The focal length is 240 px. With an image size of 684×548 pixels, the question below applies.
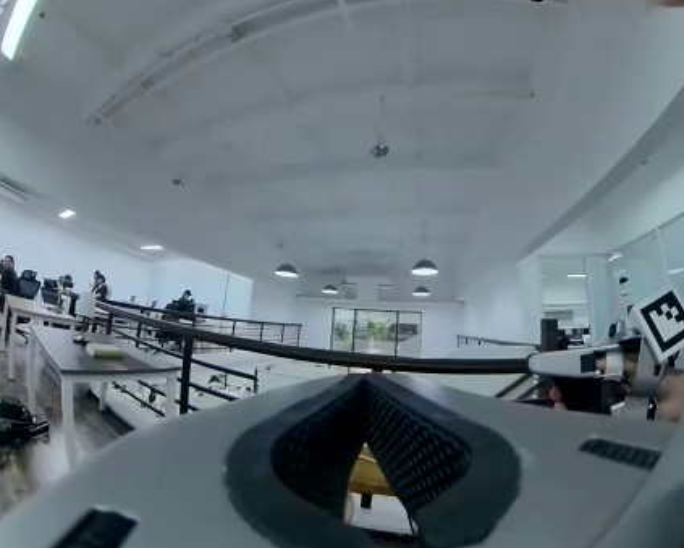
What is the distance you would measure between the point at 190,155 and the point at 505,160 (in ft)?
16.447

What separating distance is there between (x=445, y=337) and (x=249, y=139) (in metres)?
6.861

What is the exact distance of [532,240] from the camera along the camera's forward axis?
228.2 centimetres

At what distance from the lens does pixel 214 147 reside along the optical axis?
341.3cm

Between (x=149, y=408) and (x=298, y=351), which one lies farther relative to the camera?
(x=149, y=408)

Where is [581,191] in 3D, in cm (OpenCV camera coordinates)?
(183.7, -60.9, 132.9)

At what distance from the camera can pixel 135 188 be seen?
332.4 cm

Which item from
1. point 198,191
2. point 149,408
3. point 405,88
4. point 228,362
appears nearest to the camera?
point 149,408

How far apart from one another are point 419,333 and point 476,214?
397.2 cm

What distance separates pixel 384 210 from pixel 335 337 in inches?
175.38

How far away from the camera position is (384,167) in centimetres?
364.5

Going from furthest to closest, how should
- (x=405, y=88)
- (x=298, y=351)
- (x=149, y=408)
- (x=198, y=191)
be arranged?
(x=198, y=191), (x=405, y=88), (x=149, y=408), (x=298, y=351)

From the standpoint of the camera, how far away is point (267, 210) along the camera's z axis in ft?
17.889

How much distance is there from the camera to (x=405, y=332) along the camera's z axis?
23.606 feet

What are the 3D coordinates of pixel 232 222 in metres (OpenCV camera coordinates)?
(-2.579, -1.181, 5.414)

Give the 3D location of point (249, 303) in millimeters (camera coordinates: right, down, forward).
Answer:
(-2489, 802, 6455)

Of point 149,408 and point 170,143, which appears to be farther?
point 170,143

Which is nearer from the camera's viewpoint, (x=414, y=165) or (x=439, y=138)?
(x=439, y=138)

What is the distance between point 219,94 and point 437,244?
18.690 feet

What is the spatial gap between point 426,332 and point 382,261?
2508 mm

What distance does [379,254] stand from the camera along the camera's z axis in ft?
22.522

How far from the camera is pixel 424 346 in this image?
22.648ft

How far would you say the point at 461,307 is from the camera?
6.815m
